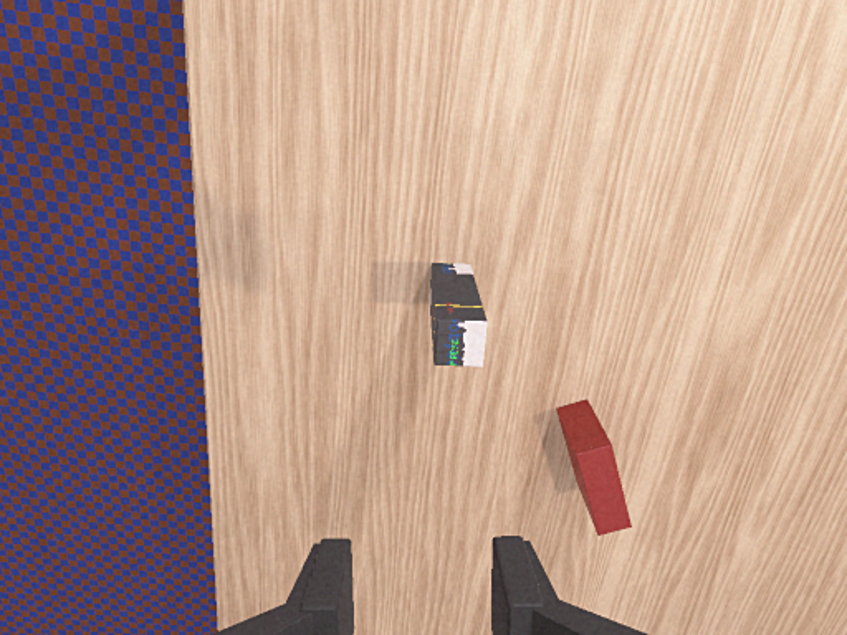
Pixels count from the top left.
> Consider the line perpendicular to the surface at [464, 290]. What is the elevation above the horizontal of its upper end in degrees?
approx. 0°
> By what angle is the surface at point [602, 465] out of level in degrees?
approx. 0°
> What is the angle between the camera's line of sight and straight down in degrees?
approx. 23°
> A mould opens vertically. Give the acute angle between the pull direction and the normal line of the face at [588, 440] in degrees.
approx. 90°
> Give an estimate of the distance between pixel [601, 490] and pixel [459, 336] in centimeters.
approx. 17.2 cm
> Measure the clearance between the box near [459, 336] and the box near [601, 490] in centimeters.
approx. 11.0 cm
